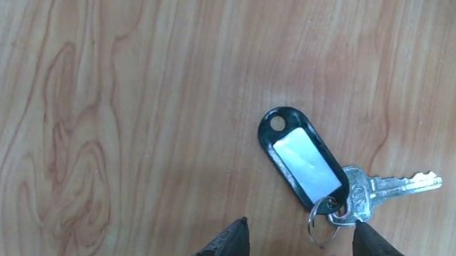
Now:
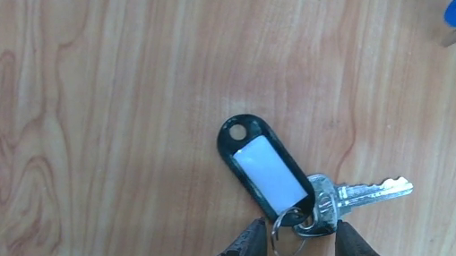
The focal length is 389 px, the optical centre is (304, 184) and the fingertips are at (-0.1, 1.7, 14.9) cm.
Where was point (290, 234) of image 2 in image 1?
[324, 222]
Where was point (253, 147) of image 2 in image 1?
[292, 138]
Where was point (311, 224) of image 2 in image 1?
[344, 214]
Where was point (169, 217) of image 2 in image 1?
[211, 202]
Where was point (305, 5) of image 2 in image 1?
[345, 5]
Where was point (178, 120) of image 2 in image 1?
[222, 110]
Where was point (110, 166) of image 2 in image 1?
[157, 152]
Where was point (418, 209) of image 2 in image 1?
[447, 203]
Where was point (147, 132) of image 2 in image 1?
[193, 121]
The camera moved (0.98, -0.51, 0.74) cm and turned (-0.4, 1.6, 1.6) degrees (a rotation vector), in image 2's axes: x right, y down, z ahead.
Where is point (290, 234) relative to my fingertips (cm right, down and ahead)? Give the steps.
In image 1: (324, 222)
Lens distortion: small
Corrected for the turn = (324, 222) rotated by (0.4, -1.6, -1.6) degrees = (314, 219)
Disparity in x = 314 - 290 = 24 px
Pixels from centre = 314 - 304 = 10 px
Depth = (focal length * move right - pixels from centre * move ahead) / disparity = (389 * 0.98 - 10 * 0.74) / 24 = (381.22 - 7.4) / 24 = 373.82 / 24 = 15.6 cm
Right of the camera = (x - centre x) * depth / focal length = (290 - 304) * 15.6 / 389 = -0.6 cm
Down from the camera = (y - centre y) * depth / focal length = (234 - 184) * 15.6 / 389 = 2.0 cm
Offset = (right, down, depth) - fingertips = (-0.6, 2.0, 15.6) - (-0.1, 1.7, 14.9) = (-0.5, 0.3, 0.7) cm
Between the fingers? yes
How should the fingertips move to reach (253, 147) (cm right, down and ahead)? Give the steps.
In image 1: (292, 138)
Lens distortion: small
Corrected for the turn = (292, 138) rotated by (0.4, -1.6, -1.6) degrees = (280, 136)
Disparity in x = 280 - 253 = 27 px
Pixels from centre = 280 - 304 = -24 px
Depth = (focal length * move right - pixels from centre * move ahead) / disparity = (389 * 0.98 - (-24) * 0.74) / 27 = (381.22 - (-17.76)) / 27 = 398.98 / 27 = 14.8 cm
Right of the camera = (x - centre x) * depth / focal length = (253 - 304) * 14.8 / 389 = -1.9 cm
Down from the camera = (y - centre y) * depth / focal length = (147 - 184) * 14.8 / 389 = -1.4 cm
Offset = (right, down, depth) - fingertips = (-1.9, -1.4, 14.8) - (-0.1, 1.7, 14.9) = (-1.8, -3.1, -0.1) cm
Between the fingers? no
